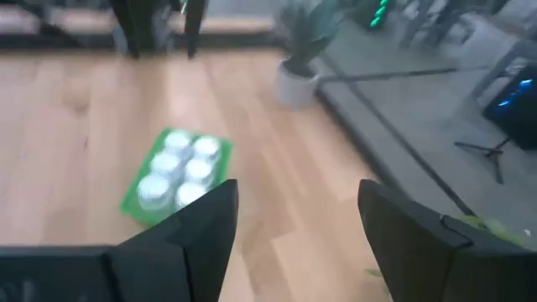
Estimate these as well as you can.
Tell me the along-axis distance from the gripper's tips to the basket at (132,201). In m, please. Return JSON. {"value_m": 0.197}
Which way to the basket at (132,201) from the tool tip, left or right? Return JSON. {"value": "left"}
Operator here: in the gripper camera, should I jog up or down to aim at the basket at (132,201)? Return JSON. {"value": "down"}
